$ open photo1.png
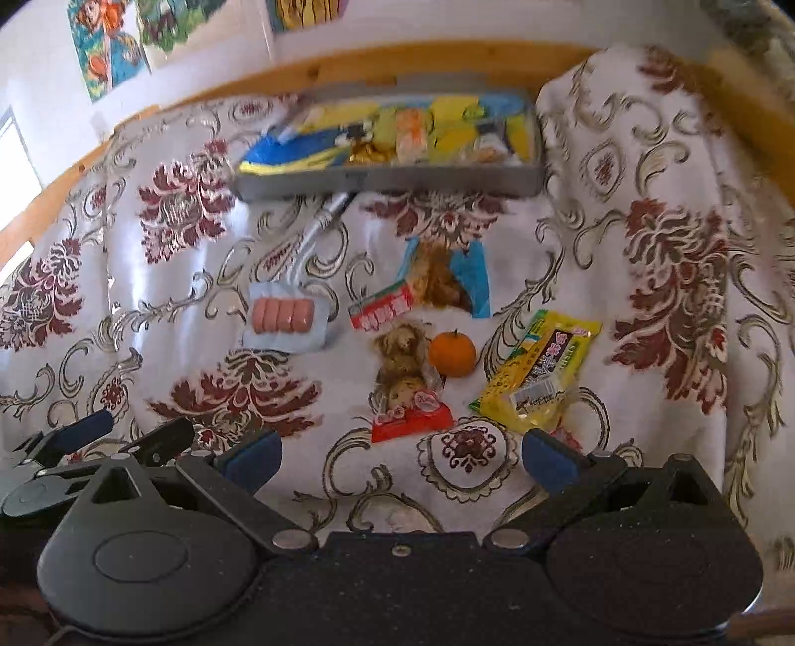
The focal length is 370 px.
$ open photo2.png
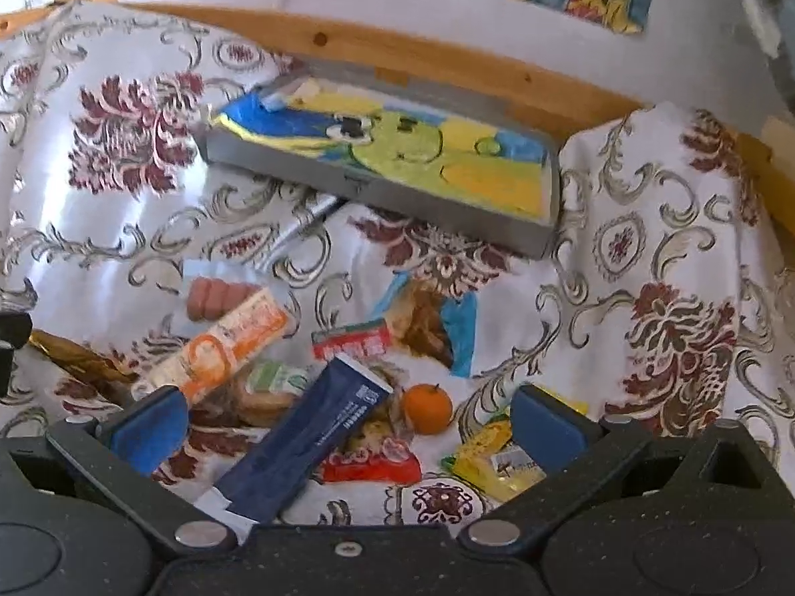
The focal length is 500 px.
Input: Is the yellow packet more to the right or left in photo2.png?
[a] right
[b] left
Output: b
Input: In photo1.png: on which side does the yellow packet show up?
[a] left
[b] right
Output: b
